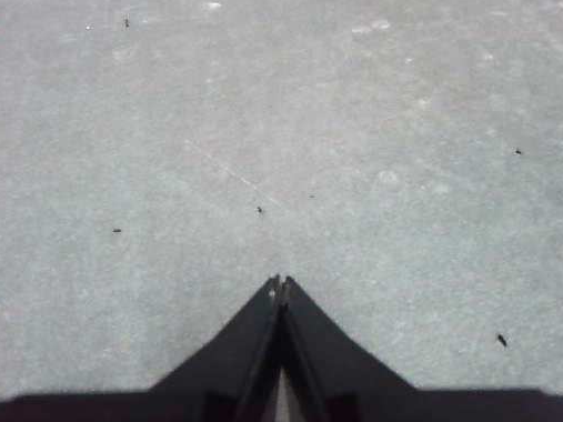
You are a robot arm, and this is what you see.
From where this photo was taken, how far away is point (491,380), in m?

Roughly 0.19 m.

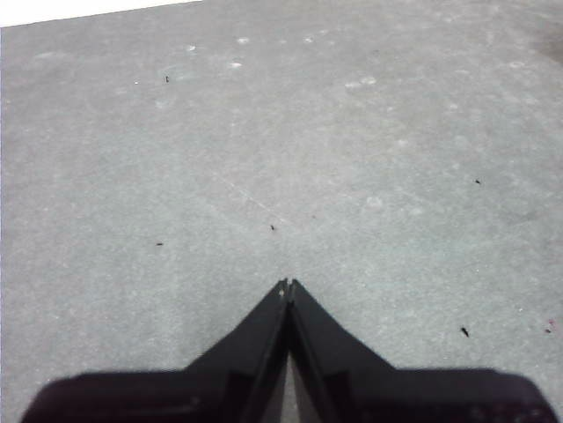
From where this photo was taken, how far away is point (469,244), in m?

Roughly 0.24 m.

